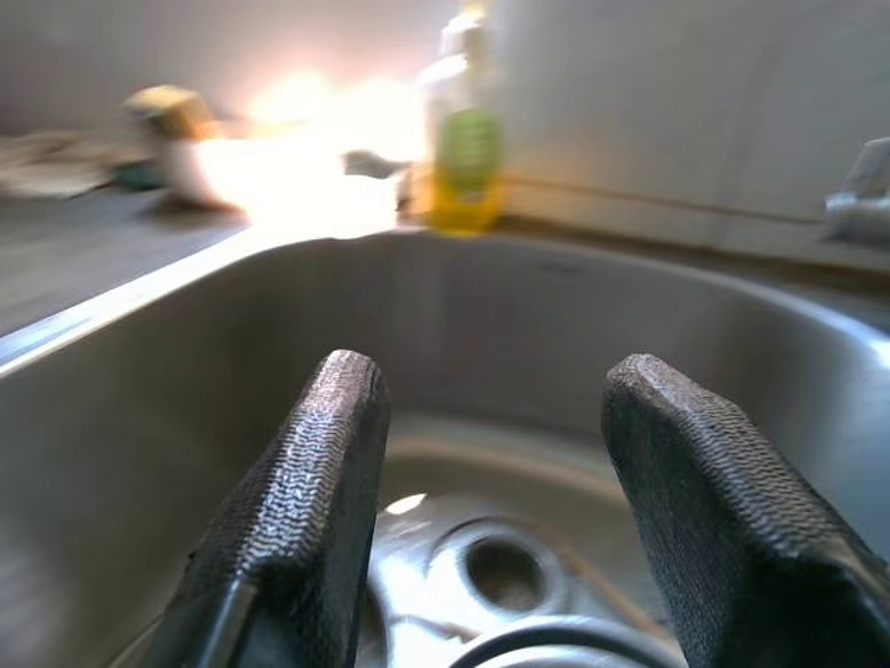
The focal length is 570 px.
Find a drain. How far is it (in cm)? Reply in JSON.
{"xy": [505, 574], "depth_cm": 41.9}
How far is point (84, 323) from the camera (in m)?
0.28
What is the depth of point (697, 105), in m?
0.43
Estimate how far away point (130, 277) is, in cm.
33.3
